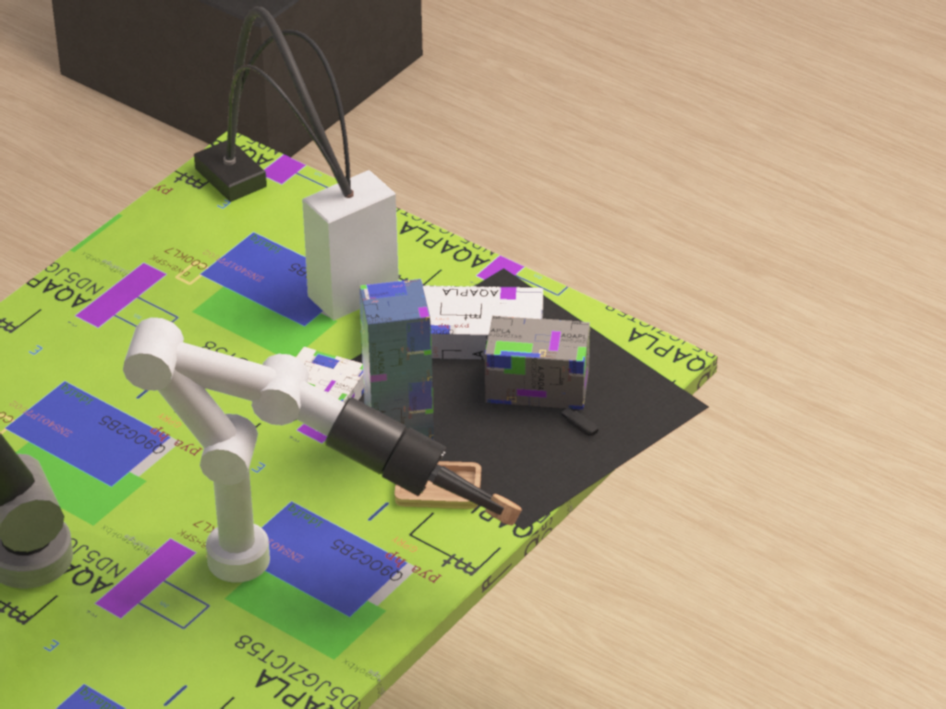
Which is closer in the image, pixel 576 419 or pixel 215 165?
pixel 576 419

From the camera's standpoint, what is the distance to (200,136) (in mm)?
5137

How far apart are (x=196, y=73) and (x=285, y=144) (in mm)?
187

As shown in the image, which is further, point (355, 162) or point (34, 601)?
point (355, 162)

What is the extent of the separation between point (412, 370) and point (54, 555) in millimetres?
458

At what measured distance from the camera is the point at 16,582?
344.8cm

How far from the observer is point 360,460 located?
11.018ft

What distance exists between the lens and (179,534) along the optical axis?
3521 mm

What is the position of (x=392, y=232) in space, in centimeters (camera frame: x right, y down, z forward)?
(-9.9, -15.0, 377.2)

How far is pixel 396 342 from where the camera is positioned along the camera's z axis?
350.5 centimetres

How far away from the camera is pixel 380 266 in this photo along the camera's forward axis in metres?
3.793

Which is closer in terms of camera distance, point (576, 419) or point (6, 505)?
point (6, 505)

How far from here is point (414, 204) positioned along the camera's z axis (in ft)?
16.445

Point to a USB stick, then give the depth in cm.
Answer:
[580,422], 363.9 cm

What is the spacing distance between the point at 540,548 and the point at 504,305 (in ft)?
2.435

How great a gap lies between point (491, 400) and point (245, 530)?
39.7 centimetres

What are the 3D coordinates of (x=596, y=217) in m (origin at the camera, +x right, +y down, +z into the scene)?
(0.199, -0.222, 4.982)

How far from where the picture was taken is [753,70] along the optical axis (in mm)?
5279

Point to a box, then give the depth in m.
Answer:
(398,353), 3.516 m
